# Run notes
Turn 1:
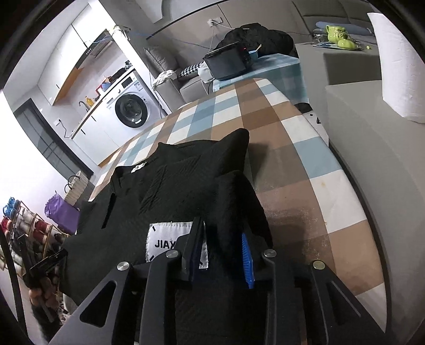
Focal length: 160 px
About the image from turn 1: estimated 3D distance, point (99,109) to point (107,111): 0.173 m.
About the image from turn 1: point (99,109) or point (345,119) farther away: Point (99,109).
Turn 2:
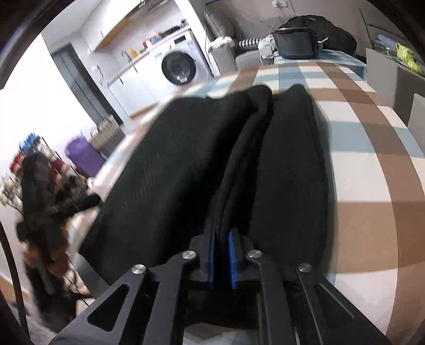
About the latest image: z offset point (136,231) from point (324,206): 0.043 m.
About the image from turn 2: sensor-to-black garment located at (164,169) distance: 0.179 m.
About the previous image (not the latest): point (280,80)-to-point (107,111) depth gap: 1.141 m.
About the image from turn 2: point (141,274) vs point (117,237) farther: Point (117,237).
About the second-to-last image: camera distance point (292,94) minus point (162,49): -0.704 m.
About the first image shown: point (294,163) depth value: 0.179 m.
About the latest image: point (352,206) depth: 0.105 m.
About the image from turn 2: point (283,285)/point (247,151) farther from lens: Point (247,151).
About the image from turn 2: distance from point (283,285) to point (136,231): 0.148 m.
